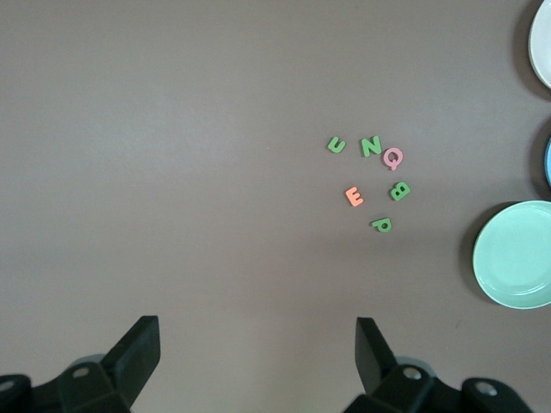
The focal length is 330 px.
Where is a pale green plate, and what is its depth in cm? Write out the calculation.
Position in the image: (511, 255)
Edges: (511, 206), (511, 307)
Apparent size = 307 − 206 = 101 px
Physical size ≈ 18.7 cm
Depth = focal length × physical size / apparent size = 330 × 18.7 / 101 = 61.1 cm
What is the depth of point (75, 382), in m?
0.099
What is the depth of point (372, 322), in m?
0.140
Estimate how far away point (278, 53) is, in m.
0.567
